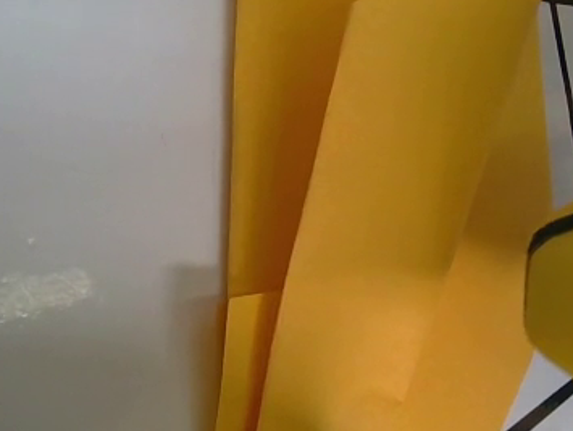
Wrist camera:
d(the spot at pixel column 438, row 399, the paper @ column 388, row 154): 5 cm
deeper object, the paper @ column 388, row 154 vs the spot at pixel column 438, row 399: the spot at pixel column 438, row 399
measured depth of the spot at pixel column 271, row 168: 10 cm
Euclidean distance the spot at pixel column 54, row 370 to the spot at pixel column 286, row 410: 3 cm
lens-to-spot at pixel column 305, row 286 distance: 9 cm
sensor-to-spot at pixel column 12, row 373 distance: 7 cm
